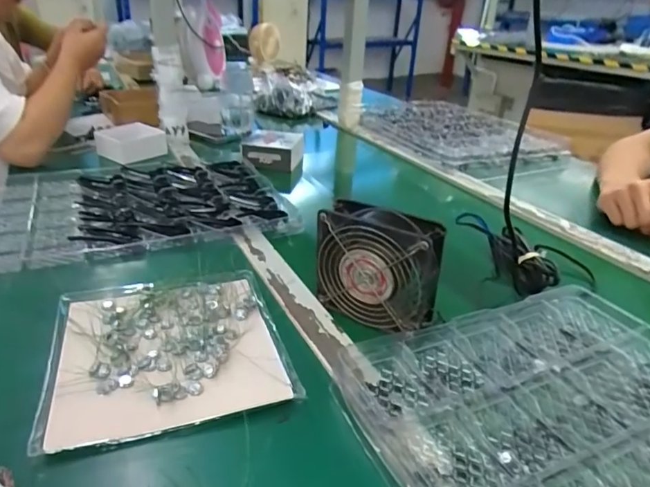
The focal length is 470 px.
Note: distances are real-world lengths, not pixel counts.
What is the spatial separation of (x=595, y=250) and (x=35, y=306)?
0.72 m

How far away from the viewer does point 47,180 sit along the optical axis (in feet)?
2.53

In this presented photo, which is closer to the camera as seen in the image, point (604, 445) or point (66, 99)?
point (604, 445)

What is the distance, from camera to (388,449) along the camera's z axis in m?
0.34

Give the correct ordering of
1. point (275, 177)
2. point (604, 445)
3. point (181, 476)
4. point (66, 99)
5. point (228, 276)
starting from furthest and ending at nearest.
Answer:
1. point (66, 99)
2. point (275, 177)
3. point (228, 276)
4. point (604, 445)
5. point (181, 476)

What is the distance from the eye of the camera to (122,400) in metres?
0.37

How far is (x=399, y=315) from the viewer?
1.573 feet

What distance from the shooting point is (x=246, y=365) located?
1.354 feet

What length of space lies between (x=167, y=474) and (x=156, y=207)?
45.8 cm

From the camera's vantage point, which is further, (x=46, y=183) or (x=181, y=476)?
(x=46, y=183)

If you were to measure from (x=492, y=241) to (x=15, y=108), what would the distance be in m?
0.81

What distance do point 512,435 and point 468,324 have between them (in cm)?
12.2

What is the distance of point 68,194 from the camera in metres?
0.74

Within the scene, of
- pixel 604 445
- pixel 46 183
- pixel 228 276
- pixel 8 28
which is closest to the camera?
pixel 604 445

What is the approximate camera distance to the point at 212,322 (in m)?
0.47

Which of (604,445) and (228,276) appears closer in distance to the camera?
(604,445)

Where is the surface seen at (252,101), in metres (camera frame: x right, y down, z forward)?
(-0.224, -0.435, 1.434)

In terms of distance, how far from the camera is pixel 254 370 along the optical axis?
0.41 meters

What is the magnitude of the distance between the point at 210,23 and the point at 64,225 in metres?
1.30

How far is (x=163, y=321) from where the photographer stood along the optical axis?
0.47 metres

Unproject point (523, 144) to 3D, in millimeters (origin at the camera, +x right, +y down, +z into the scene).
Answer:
(433, -217, 1077)

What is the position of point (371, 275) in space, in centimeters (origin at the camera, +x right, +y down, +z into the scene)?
(4.5, 3.2, 47.7)

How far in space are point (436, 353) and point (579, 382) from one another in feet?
0.40
